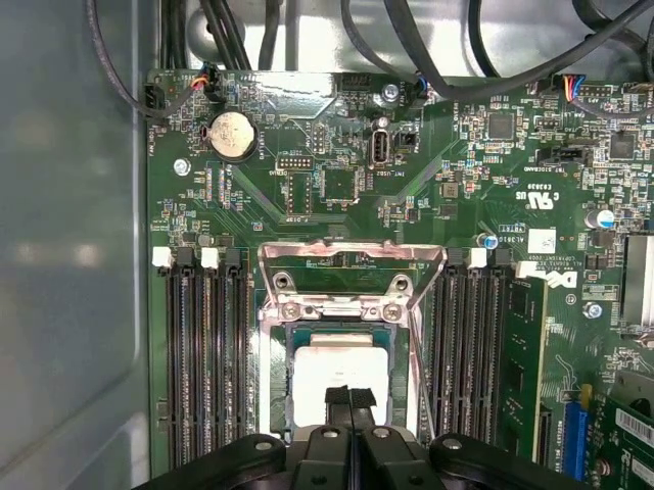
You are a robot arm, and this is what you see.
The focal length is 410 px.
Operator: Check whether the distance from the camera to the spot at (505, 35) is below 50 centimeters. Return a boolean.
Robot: True
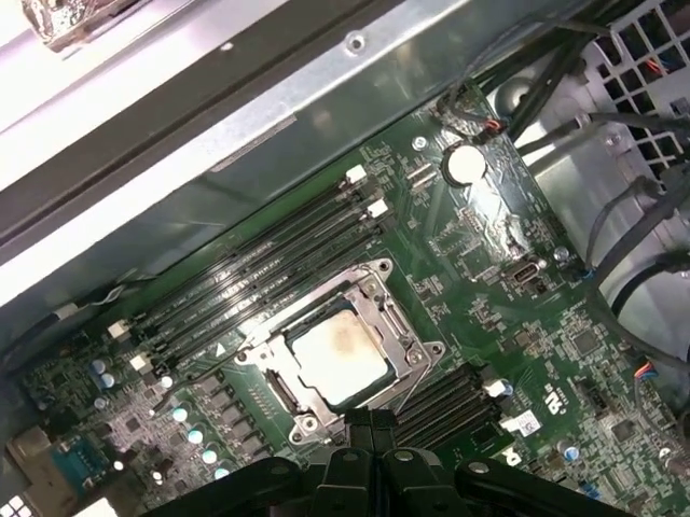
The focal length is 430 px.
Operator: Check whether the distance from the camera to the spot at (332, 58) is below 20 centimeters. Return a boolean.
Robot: True
